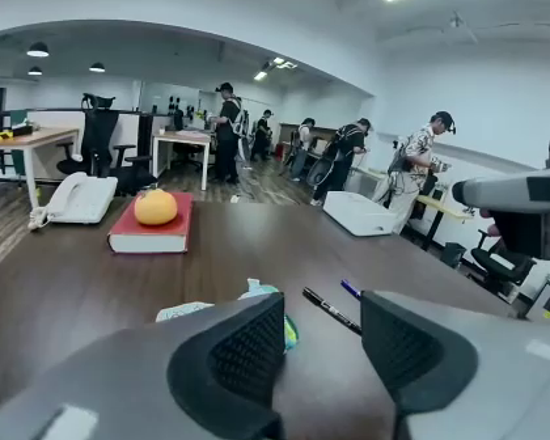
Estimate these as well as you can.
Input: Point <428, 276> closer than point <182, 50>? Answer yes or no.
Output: yes
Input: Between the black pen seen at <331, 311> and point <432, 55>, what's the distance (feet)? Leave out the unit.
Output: 12.5
